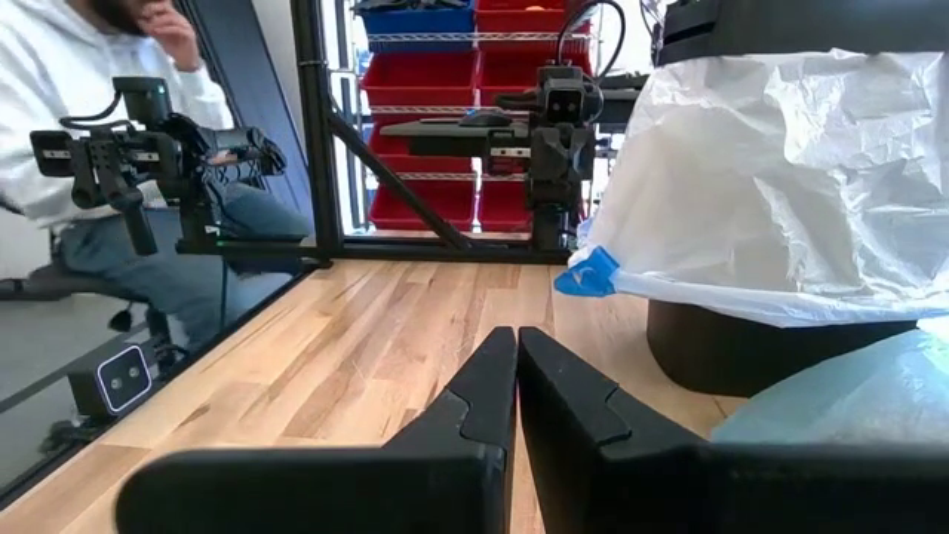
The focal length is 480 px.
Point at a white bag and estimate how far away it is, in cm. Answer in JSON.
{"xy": [773, 221], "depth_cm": 31.0}
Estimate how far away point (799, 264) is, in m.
0.32
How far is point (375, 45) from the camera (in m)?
2.68
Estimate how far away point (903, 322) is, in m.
0.35
